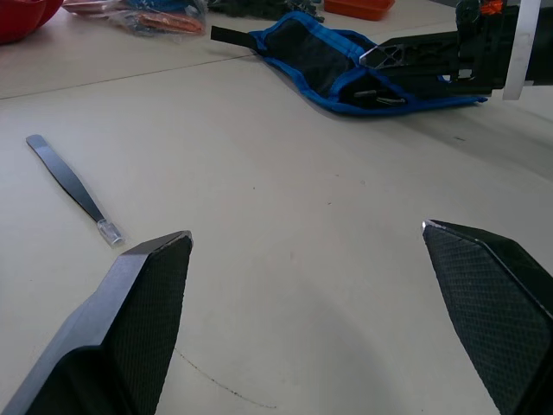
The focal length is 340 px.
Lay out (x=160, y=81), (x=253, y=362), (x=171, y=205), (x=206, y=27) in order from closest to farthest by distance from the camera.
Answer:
1. (x=253, y=362)
2. (x=171, y=205)
3. (x=160, y=81)
4. (x=206, y=27)

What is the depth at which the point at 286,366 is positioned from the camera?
0.403 feet

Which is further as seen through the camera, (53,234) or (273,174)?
(273,174)

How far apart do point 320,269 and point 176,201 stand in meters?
0.08

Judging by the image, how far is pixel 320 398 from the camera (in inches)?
4.54

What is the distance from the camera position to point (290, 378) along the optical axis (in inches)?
4.71

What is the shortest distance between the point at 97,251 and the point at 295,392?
0.329 feet

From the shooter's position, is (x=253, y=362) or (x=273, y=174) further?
(x=273, y=174)

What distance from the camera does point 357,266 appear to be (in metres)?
0.16

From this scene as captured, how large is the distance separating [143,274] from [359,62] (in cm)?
27.0

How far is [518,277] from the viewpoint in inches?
2.51

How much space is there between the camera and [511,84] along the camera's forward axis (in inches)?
8.61

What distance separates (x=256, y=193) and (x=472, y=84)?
172 millimetres

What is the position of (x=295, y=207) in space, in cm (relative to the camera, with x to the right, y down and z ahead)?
(1.0, 0.0, 18.8)

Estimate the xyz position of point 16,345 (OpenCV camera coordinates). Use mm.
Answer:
(-88, 47, 115)

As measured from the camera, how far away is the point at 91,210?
0.536 ft

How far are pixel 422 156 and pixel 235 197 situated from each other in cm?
13.9

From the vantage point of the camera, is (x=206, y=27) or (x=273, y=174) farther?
(x=206, y=27)

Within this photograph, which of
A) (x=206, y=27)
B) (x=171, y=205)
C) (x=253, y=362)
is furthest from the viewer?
(x=206, y=27)

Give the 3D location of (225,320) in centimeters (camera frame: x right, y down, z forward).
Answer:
(-2.0, 4.4, 13.4)

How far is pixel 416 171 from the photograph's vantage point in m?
0.23

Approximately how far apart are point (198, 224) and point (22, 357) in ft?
0.27

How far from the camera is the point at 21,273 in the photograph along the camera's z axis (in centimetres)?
13.5
